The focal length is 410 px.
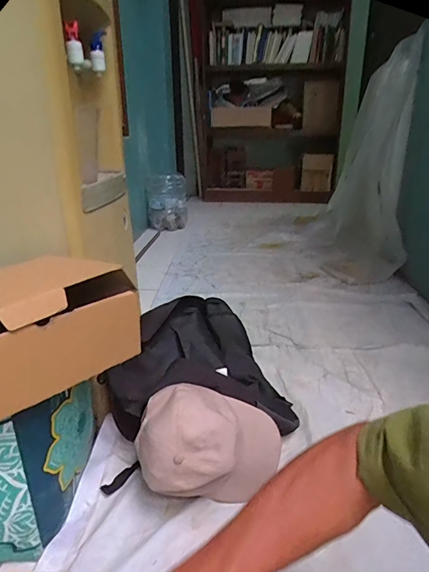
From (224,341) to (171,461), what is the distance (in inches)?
12.74

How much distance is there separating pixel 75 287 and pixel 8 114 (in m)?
0.345

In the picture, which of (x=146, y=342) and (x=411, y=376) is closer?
(x=146, y=342)

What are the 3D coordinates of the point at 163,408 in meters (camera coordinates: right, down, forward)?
(-0.082, 0.199, 0.665)

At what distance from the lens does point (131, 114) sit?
85.54 inches

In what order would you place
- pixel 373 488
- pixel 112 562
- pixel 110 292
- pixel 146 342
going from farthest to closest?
1. pixel 146 342
2. pixel 112 562
3. pixel 110 292
4. pixel 373 488

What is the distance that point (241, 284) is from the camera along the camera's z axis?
1.645m

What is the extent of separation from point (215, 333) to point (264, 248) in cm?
124.4

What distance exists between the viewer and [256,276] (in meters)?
1.731

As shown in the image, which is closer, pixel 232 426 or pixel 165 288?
pixel 232 426

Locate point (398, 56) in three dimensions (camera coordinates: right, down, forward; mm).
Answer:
(680, -847, 1513)

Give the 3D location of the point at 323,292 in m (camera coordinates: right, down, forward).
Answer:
(0.426, 0.025, 1.603)

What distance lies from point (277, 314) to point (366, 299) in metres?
0.373

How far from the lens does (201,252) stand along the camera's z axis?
208.0 cm

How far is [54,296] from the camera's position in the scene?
48.8 cm

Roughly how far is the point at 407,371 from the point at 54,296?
0.926 m

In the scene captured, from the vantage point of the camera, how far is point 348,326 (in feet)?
4.367

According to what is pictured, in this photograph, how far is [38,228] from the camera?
72.9cm

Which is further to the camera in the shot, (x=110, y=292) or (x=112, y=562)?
(x=112, y=562)

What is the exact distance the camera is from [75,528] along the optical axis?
660 mm

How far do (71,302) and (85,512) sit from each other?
40.8 centimetres

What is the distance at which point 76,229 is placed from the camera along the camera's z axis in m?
0.741

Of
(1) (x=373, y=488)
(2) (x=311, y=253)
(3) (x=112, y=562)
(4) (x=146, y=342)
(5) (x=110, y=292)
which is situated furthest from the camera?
(2) (x=311, y=253)
